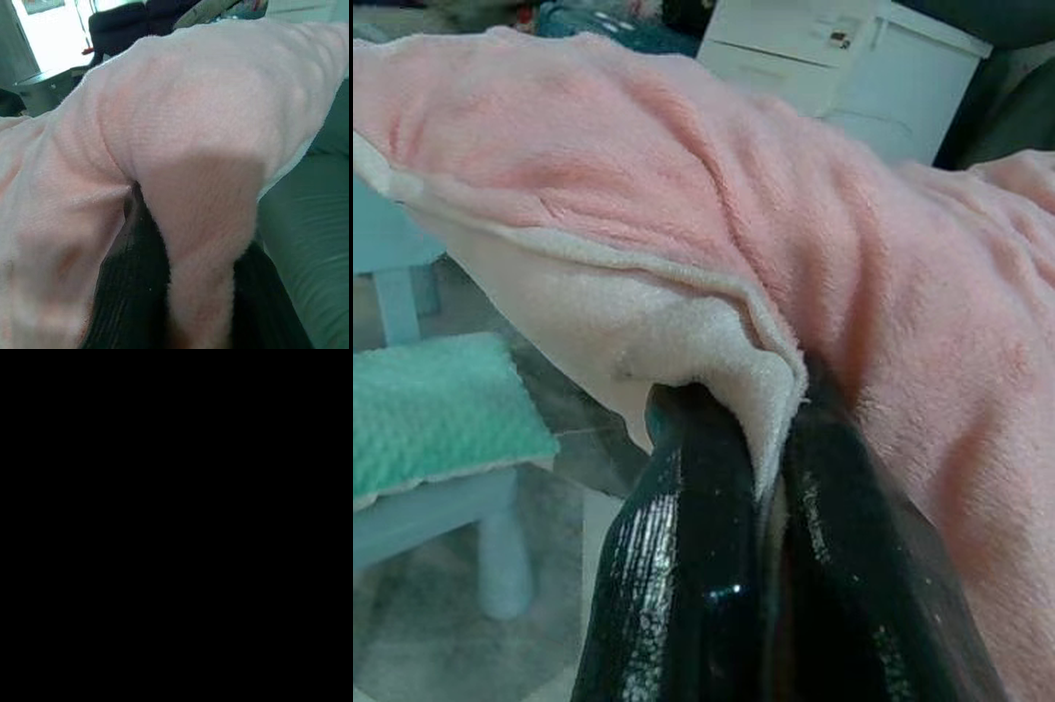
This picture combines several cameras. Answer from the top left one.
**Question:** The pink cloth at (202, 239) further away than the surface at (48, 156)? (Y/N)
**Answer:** N

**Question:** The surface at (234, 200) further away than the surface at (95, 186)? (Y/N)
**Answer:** N

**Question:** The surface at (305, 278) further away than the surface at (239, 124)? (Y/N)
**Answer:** Y

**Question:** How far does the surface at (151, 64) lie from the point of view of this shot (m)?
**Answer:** 0.086 metres

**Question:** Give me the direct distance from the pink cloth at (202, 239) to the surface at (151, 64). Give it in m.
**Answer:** 0.054 metres

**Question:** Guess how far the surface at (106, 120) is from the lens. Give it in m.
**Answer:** 0.087 metres

